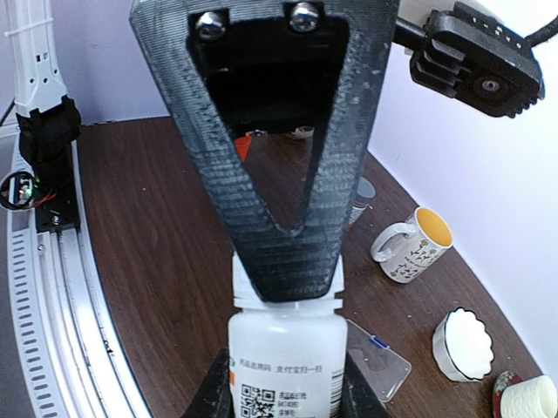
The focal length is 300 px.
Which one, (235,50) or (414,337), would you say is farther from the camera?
(414,337)

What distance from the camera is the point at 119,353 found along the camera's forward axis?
27.0cm

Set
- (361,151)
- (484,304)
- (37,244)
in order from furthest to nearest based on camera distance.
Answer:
1. (484,304)
2. (37,244)
3. (361,151)

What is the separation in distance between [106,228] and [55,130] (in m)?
0.156

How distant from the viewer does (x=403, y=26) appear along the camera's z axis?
8.7cm

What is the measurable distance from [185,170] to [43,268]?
0.291 metres

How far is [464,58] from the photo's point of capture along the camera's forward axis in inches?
3.27

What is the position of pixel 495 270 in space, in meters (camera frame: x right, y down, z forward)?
(0.520, 0.156, 0.585)

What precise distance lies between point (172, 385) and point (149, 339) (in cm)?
6.1

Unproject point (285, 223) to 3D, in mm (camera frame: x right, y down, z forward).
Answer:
(4, 28, 500)

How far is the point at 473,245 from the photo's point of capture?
62.5 centimetres

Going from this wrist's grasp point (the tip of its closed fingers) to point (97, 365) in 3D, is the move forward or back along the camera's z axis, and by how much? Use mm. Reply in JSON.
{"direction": "forward", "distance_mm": 158}

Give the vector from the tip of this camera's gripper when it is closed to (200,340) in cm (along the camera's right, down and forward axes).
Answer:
(-10.1, 10.6, 22.8)

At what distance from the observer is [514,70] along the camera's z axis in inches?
2.98

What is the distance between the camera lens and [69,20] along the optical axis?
0.357m

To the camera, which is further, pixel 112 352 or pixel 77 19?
pixel 77 19

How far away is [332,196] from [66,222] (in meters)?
0.419

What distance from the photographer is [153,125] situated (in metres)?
0.552

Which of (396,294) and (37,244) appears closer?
(37,244)

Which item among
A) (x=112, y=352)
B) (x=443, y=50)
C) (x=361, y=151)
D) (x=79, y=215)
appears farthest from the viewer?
(x=79, y=215)

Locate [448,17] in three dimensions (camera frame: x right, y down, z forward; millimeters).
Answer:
(55, -63, 74)

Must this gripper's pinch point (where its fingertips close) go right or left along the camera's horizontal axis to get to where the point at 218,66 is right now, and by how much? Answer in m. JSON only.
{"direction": "left", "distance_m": 0.018}

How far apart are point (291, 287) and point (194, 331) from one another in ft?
1.035

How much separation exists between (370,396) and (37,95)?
0.405 m

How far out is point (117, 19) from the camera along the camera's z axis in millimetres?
416

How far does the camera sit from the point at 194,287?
366 mm

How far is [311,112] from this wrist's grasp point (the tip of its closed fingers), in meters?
0.091
